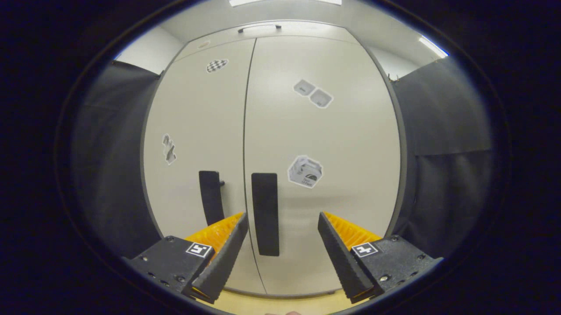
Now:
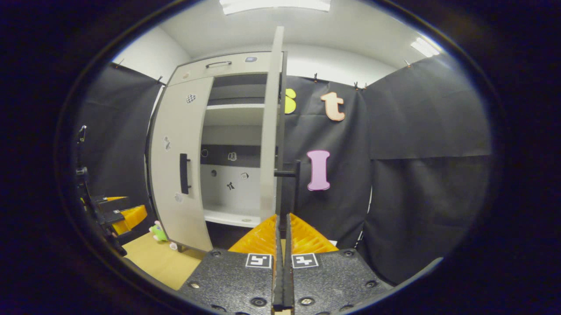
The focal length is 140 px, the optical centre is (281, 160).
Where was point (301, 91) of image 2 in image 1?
hidden
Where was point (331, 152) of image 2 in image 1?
hidden
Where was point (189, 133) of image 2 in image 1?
[218, 123]
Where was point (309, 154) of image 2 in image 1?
hidden
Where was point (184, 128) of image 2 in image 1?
[206, 113]
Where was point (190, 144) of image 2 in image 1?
[223, 146]
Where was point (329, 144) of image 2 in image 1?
hidden
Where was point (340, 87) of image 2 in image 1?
hidden
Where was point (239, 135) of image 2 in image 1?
hidden
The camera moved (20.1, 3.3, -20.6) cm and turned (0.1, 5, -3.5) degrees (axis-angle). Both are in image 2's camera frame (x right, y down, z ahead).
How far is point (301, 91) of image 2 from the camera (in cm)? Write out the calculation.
Match in image 1: hidden, so can't triangulate
Depth by eye ≈ 96.8 cm
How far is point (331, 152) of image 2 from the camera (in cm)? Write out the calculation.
Match in image 1: hidden, so can't triangulate
Depth by eye ≈ 95.5 cm
